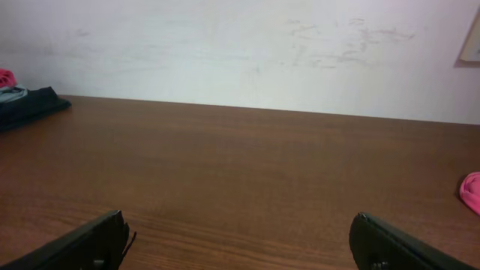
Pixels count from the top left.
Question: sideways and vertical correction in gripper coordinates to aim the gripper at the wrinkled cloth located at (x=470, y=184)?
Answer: Right 343 mm and down 144 mm

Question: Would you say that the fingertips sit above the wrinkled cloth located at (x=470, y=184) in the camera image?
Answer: No

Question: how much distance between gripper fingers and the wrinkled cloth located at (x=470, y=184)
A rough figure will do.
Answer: Approximately 435 mm

